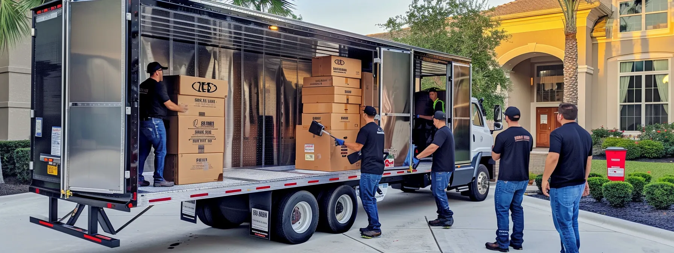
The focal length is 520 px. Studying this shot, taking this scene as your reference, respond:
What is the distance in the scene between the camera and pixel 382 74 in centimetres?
819

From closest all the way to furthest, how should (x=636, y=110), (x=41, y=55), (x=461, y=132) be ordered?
(x=41, y=55)
(x=461, y=132)
(x=636, y=110)

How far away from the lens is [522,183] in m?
6.56

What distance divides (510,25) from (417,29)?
8.54 metres

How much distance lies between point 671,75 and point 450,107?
15.5m

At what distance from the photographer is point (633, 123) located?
21484 mm

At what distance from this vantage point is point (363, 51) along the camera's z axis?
8.62m

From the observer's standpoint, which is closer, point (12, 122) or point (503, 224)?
point (503, 224)

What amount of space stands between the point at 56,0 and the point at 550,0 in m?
22.1

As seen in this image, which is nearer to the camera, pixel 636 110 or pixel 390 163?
pixel 390 163

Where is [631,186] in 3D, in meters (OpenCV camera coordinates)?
(5.21, 1.06, 9.27)

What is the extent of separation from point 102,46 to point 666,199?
8.74 m

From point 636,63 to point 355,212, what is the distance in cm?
1849

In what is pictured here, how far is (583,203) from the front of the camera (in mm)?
9883

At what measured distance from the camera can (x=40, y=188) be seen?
19.1 ft

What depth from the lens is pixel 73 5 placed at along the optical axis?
5.32 meters

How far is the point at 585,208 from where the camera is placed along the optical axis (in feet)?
31.0

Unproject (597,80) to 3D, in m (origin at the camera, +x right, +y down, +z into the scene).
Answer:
(11.15, -1.96, 22.39)

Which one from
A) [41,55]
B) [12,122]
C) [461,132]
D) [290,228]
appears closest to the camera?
[41,55]

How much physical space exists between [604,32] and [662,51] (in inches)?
89.8

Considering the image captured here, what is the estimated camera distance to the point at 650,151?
59.2 feet

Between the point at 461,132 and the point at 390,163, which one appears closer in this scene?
the point at 390,163

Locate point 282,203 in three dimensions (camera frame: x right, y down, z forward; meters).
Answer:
(-0.71, 0.99, 6.75)
